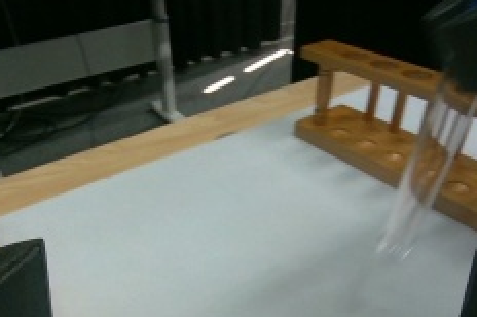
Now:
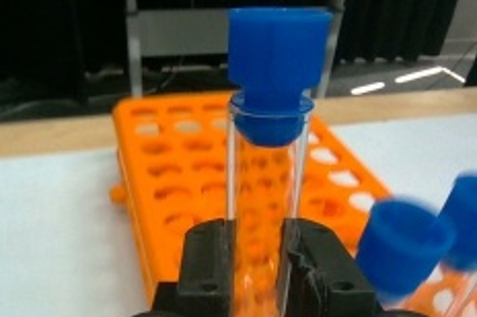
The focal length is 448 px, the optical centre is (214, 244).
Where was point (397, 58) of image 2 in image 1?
[242, 49]
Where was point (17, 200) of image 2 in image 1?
out of view
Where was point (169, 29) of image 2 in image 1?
out of view
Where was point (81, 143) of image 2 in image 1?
out of view
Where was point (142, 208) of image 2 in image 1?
out of view
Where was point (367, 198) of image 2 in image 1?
out of view
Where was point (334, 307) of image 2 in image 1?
on the gripper
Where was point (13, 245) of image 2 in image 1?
out of view
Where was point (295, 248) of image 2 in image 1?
on the gripper
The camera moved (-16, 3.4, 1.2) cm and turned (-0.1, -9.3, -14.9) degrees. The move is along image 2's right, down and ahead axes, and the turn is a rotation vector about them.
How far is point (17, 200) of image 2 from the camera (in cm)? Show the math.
Match in image 1: out of view, so can't triangulate
Depth ≈ 28.0 cm
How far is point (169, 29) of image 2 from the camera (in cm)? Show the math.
Match in image 1: out of view, so can't triangulate
Depth ≈ 156.5 cm
